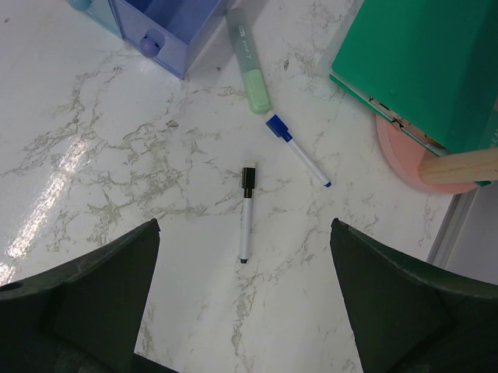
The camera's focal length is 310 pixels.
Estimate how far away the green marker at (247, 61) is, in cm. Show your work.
Actual span: about 2.1 cm
Edges: (239, 64), (257, 58)
Span in pixels = sqrt((257 - 239)^2 + (64 - 58)^2) = 19 px
Distance = focal length * actual span / span in pixels = 310 * 2.1 / 19 = 34.3 cm
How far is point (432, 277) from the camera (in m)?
0.080
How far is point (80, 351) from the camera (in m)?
0.080
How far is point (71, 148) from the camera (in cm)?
30.7
